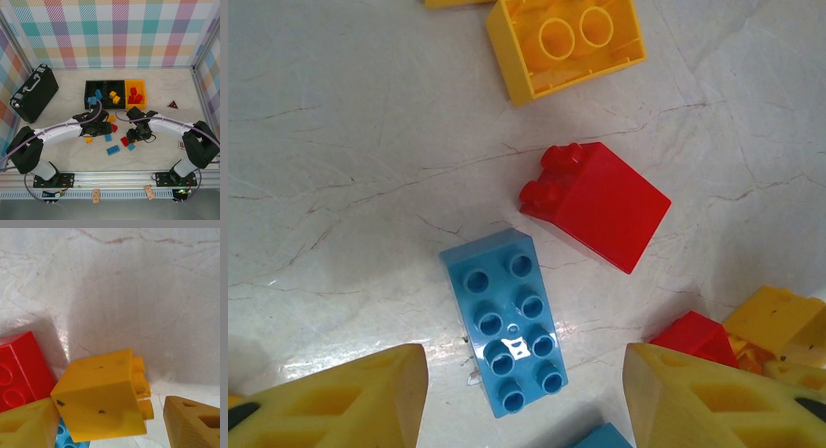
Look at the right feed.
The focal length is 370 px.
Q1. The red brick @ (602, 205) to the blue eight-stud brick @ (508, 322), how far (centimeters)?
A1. 5.3

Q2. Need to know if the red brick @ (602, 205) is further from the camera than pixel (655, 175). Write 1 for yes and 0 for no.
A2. 0

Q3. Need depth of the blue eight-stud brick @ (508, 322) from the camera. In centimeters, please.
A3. 13.2

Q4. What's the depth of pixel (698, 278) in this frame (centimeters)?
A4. 18.7

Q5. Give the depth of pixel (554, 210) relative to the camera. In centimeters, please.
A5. 12.1

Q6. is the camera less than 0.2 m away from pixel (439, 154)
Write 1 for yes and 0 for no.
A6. 1

